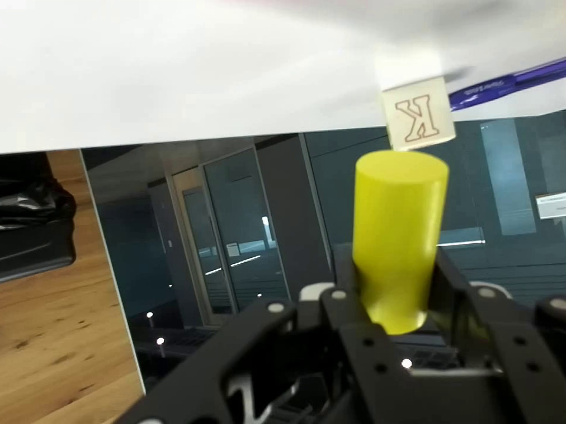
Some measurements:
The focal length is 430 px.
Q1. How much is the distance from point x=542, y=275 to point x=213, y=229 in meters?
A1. 3.19 m

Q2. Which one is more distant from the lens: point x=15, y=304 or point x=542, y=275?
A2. point x=542, y=275

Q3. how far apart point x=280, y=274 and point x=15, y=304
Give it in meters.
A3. 3.31 m

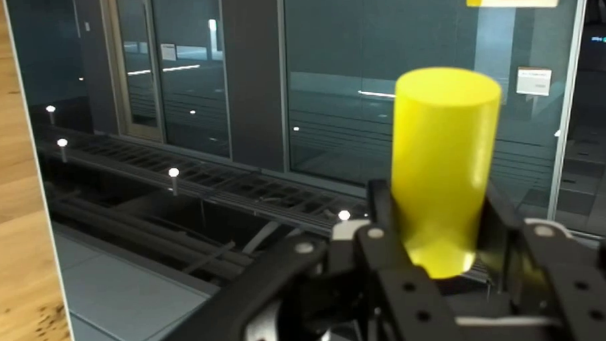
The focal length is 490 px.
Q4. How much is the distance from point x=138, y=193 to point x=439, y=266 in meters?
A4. 4.95 m

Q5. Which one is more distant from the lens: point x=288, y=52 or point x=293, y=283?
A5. point x=288, y=52

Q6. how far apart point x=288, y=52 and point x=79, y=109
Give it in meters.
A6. 2.32 m

